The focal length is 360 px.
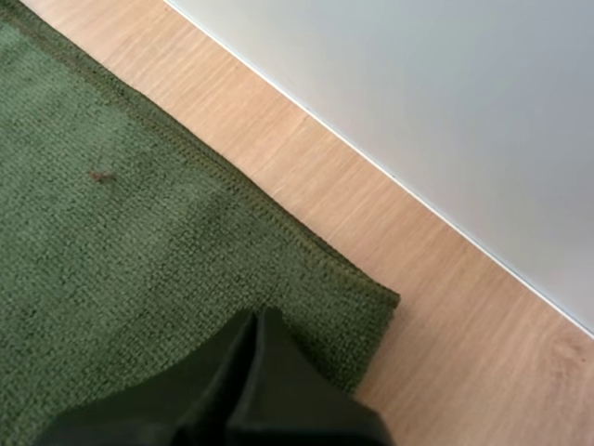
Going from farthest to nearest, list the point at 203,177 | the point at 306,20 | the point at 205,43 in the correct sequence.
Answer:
the point at 205,43
the point at 203,177
the point at 306,20

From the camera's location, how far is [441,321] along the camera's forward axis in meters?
0.12

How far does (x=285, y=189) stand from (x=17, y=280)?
0.334 ft

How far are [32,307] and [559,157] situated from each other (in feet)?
0.54

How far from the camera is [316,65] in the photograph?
0.415 ft

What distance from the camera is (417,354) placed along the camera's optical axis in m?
0.12

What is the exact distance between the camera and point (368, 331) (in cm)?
11.8

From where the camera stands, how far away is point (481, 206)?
11.7cm

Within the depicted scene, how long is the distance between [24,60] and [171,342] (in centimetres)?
15.2

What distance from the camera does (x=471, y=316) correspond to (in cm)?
12.4

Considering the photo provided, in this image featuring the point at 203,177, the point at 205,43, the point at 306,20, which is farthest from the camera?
the point at 205,43

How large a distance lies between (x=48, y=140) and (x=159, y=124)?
0.150 ft

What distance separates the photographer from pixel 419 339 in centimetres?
12.3

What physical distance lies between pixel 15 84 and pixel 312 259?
158 millimetres

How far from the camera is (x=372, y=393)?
119mm

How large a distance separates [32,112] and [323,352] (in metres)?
0.16

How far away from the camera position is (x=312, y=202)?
0.14 metres

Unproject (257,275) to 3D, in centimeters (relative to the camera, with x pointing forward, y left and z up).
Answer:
(12.4, 1.5, -1.7)

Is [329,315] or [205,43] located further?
[205,43]

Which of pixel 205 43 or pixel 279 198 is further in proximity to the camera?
pixel 205 43

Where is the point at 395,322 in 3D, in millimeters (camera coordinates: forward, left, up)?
(127, -33, -34)

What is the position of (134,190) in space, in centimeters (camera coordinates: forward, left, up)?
(13.7, 6.4, 1.4)
